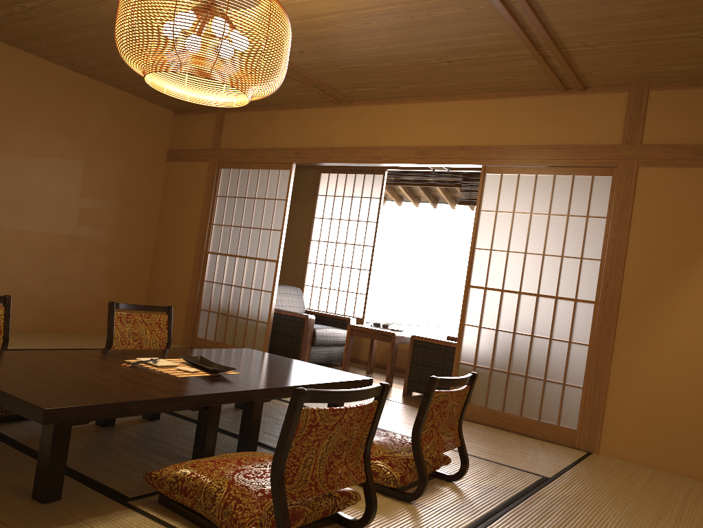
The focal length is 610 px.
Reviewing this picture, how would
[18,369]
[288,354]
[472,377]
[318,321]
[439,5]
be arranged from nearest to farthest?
[18,369]
[472,377]
[439,5]
[288,354]
[318,321]

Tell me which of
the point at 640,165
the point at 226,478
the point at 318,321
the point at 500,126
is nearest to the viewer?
the point at 226,478

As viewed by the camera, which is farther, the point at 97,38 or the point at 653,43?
the point at 97,38

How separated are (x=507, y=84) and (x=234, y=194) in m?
6.28

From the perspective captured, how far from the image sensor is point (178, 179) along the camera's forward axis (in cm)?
662

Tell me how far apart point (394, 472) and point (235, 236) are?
7613 mm

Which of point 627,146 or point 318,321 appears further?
point 318,321

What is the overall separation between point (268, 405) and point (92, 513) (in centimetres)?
208

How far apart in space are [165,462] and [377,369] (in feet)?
13.8

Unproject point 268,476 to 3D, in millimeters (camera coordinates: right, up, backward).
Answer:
(-294, -712, -2164)

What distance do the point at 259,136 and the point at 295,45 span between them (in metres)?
1.79

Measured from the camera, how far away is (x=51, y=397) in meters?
2.06

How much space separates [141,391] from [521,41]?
2976mm

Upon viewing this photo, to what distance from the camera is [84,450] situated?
2644 mm

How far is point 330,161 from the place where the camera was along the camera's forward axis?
5.50 meters

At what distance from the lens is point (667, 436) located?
3845 millimetres

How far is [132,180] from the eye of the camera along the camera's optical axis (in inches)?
252

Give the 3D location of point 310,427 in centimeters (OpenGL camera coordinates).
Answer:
(-13, -48, -191)

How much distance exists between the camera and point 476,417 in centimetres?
455

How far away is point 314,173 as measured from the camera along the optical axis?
7748 millimetres

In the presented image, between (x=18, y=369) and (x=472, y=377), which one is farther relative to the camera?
(x=472, y=377)

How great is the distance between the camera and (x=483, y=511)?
2.61 m

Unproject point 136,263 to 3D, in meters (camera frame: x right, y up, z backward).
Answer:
(-2.32, 0.14, -6.57)
